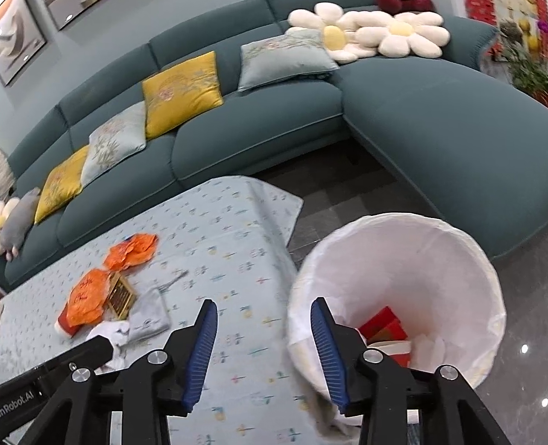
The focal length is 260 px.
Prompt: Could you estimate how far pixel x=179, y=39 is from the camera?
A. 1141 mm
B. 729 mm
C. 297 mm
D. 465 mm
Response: A.

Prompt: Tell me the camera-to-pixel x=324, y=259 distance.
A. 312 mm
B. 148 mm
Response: A.

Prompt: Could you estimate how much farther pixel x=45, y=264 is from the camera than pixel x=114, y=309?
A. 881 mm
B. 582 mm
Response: B.

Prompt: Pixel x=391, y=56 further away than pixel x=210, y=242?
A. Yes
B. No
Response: A.

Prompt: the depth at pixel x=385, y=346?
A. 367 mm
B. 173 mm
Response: A.

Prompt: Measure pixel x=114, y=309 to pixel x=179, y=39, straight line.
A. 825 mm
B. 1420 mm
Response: B.

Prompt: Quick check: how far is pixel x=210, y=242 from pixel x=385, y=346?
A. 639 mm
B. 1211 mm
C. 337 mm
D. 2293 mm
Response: C.

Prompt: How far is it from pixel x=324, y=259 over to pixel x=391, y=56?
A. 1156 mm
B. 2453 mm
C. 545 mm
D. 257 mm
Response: A.

